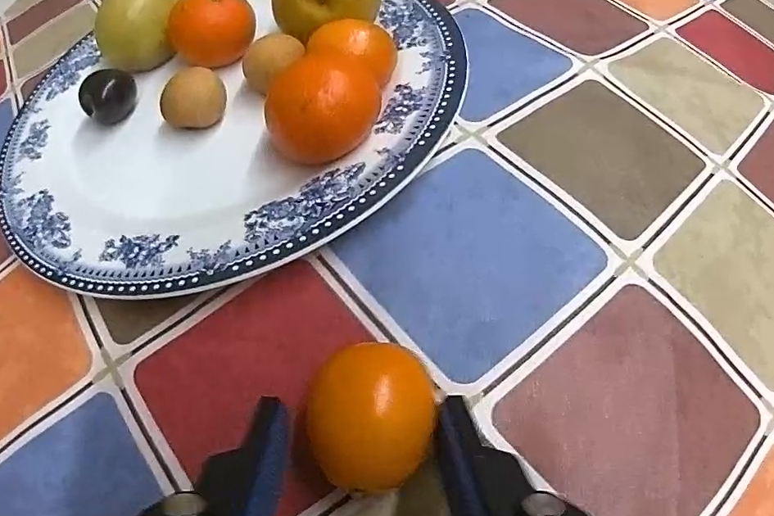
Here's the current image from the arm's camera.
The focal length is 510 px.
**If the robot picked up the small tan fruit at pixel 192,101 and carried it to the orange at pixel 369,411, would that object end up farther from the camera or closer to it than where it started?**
Closer

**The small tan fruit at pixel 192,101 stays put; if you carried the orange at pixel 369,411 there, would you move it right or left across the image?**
Left

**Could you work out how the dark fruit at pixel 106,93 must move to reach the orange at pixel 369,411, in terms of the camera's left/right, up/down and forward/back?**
11.3 cm right, then 10.9 cm down, then 8.1 cm back

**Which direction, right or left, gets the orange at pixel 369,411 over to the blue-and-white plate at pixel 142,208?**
Left

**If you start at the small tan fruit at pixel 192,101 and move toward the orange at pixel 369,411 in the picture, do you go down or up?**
Down

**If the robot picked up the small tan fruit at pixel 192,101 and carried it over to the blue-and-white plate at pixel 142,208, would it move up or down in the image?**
Down

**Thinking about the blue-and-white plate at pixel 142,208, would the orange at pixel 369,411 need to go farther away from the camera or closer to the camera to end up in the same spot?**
Farther

